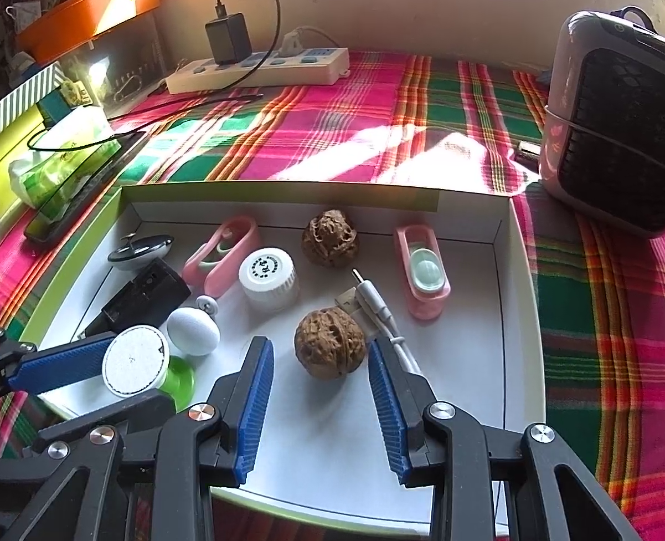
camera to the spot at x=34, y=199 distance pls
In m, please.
0.256 m.
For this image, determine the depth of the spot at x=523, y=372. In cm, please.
11.4 cm.
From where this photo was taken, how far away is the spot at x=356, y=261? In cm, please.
17.9 cm.
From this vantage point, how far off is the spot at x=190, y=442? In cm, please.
6.6 cm.
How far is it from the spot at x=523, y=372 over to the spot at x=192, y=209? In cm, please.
20.0 cm.
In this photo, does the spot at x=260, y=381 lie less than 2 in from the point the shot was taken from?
Nope.
